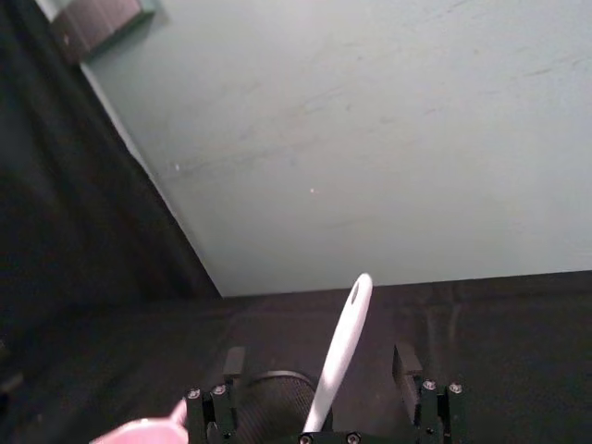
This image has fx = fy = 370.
the handle at x=340, y=347 depth value: 0.170 metres
the spot at x=96, y=396 range from camera: 0.477 metres
the spot at x=16, y=265 distance from lens: 0.794 metres
the spot at x=575, y=35 depth (from camera): 0.500 metres
est. distance the spot at x=283, y=141 to the handle at x=340, y=347: 0.621 metres
the spot at x=283, y=141 distance from viewpoint: 0.748 metres
the spot at x=125, y=330 depth value: 0.613 metres
